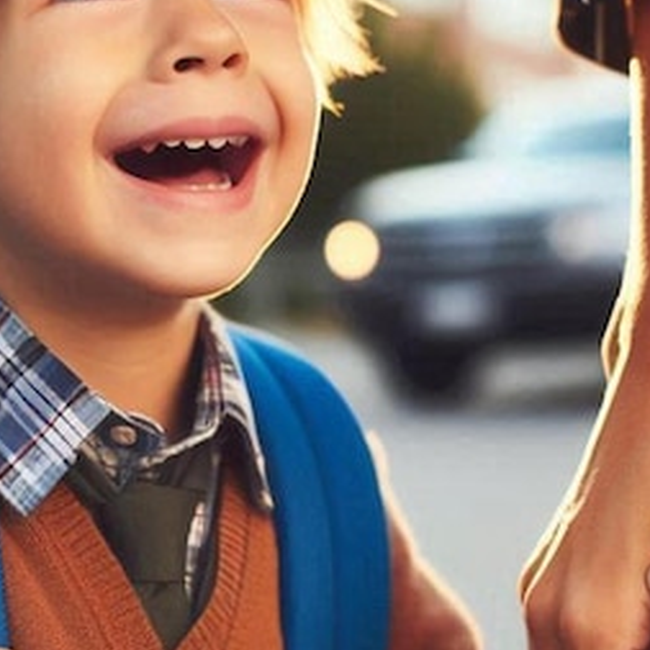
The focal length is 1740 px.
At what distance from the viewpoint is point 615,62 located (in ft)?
4.45

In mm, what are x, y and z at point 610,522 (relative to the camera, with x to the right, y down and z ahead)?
(178, 124, 1110)

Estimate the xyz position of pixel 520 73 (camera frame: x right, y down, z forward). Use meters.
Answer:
(5.02, -6.52, 45.53)

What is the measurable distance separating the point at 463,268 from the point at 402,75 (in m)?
16.1

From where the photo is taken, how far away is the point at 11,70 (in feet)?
4.38

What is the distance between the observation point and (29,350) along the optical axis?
1364 millimetres

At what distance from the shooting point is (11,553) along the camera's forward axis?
1.29 meters

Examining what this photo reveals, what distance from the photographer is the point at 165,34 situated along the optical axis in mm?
1314

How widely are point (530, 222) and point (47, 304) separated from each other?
7509 millimetres

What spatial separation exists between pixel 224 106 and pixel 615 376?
1.17 ft

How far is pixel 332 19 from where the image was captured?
5.50 feet

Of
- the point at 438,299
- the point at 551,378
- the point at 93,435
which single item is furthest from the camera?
the point at 551,378

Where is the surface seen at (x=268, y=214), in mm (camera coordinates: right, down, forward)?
(-45, -88, 1378)

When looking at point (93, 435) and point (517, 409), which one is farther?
point (517, 409)

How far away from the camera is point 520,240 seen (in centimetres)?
883

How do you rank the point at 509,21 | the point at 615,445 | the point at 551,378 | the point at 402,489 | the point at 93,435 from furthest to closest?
the point at 509,21
the point at 551,378
the point at 402,489
the point at 93,435
the point at 615,445

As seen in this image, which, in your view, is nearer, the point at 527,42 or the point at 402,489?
the point at 402,489

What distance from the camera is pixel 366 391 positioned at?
35.5 ft

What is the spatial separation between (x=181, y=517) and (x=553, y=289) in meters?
7.49

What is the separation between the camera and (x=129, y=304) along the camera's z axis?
1.40 metres

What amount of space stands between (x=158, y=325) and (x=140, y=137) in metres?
0.19

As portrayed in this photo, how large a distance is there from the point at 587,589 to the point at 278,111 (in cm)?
48
